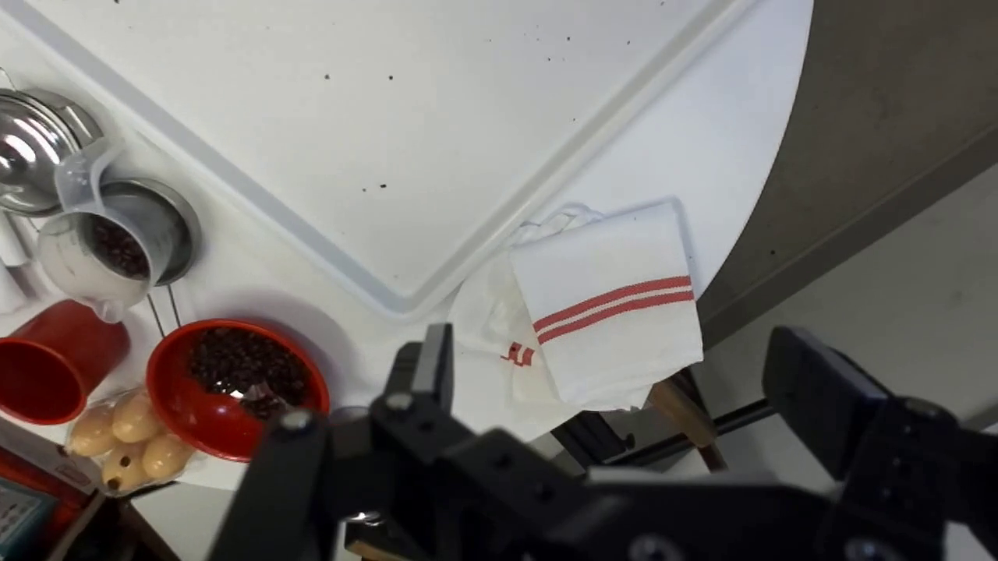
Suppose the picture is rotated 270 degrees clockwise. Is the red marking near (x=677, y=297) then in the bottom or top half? Top
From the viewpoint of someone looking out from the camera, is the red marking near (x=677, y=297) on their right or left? Right
